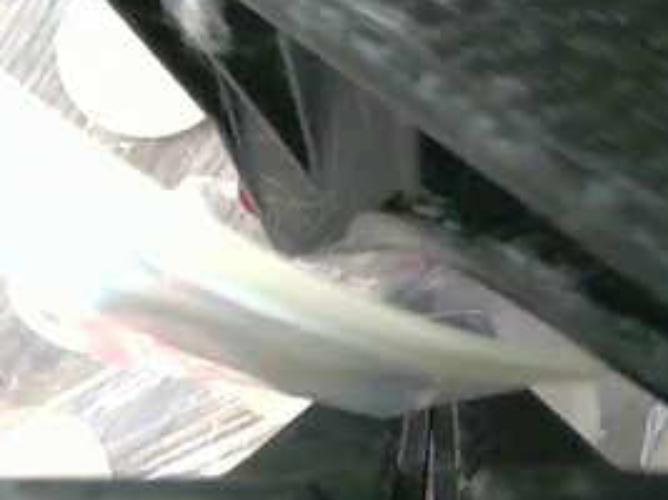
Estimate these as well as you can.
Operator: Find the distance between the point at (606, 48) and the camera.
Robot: 2.0 inches
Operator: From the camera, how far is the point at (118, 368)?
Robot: 7.5 inches
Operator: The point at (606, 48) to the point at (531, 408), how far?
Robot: 2.1 inches
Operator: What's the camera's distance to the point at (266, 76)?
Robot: 4.1 inches
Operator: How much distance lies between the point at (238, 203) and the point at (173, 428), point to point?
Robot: 1.7 inches
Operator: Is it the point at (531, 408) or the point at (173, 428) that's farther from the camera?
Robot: the point at (173, 428)
